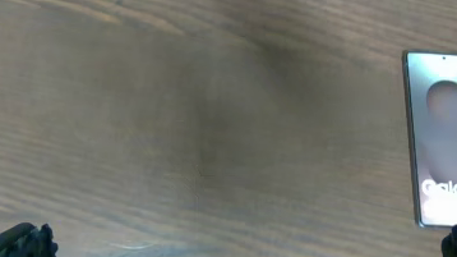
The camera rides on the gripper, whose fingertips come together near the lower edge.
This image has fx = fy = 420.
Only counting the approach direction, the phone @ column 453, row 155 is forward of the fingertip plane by 9.6 in.
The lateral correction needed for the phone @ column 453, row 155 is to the right.
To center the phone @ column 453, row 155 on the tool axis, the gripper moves 7.3 in right and 5.3 in down.
